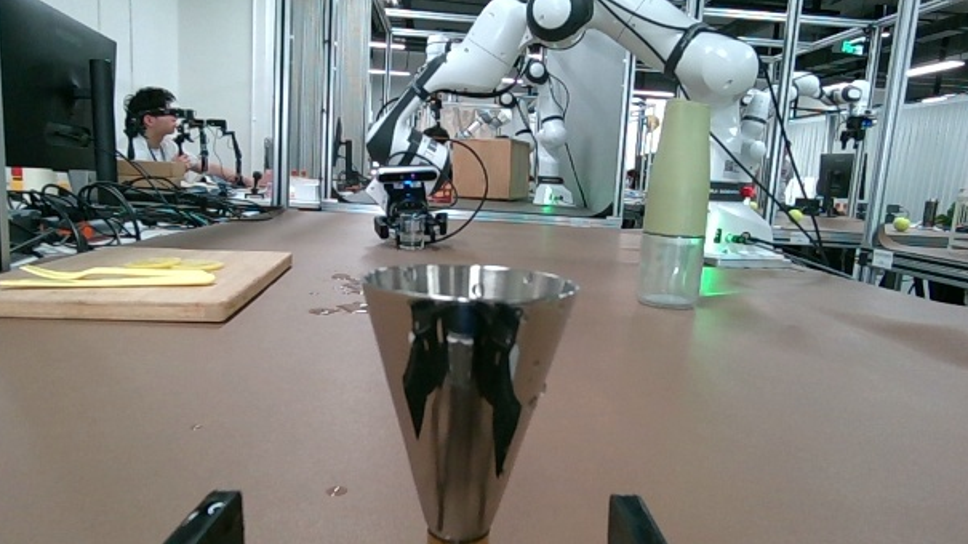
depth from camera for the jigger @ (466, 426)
12.9 cm.
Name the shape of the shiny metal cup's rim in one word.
Round
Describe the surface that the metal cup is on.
It is on a wide, flat brown tabletop.
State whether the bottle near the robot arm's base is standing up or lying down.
The bottle is standing upright.
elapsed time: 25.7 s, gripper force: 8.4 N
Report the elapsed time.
25.7 s
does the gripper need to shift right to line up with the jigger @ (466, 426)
Yep.
